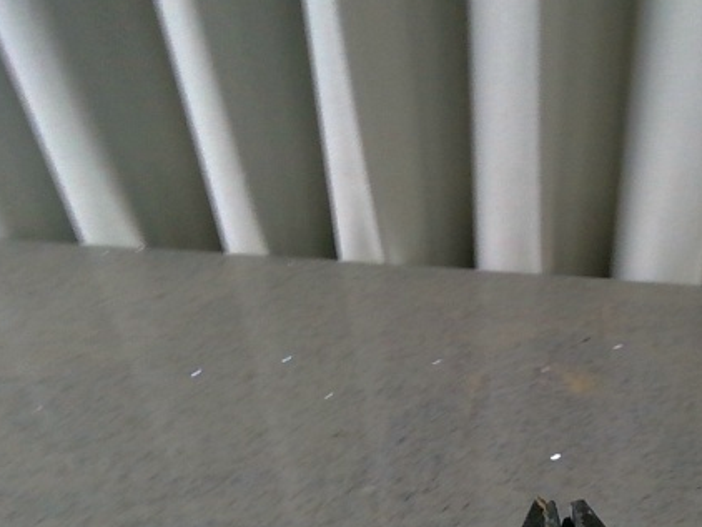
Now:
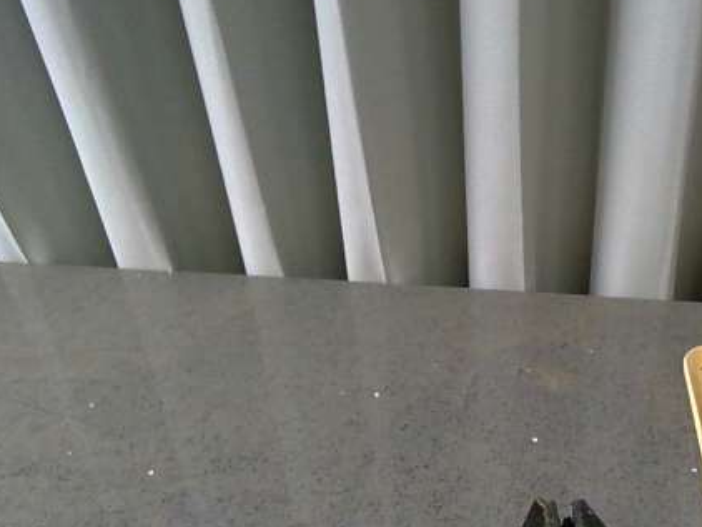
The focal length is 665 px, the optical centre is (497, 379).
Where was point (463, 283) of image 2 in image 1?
[469, 261]
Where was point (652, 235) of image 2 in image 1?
[689, 211]
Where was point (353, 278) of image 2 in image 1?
[346, 255]
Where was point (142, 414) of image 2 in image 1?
[95, 421]
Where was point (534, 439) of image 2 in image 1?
[555, 456]
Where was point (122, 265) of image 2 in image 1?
[86, 240]
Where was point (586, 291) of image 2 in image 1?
[610, 272]
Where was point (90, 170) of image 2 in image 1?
[44, 132]
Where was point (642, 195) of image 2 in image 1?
[680, 164]
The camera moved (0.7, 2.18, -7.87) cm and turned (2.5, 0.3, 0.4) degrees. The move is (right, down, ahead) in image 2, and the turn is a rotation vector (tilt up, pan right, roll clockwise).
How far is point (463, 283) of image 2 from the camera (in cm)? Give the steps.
In image 1: (469, 261)
Lens distortion: small
Without the rotation = (469, 261) rotated by (-2.5, -0.3, -0.4) degrees = (465, 291)
Parallax in y = 291 − 283 = 8 px, too small to triangulate
Depth by eye ≈ 73.1 cm
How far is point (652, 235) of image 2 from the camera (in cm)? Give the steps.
In image 1: (689, 211)
Lens distortion: small
Without the rotation = (689, 211) rotated by (-2.5, -0.3, -0.4) degrees = (682, 240)
Parallax in x = 682 − 652 = 30 px
Pixels from centre = 682 − 497 = 185 px
Depth = (focal length × move right − pixels from centre × move ahead) / parallax = (665 × 0.7 − 185 × (-7.87)) / 30 = (465.5 − (-1455.95)) / 30 = 1921.45 / 30 = 64.0 cm
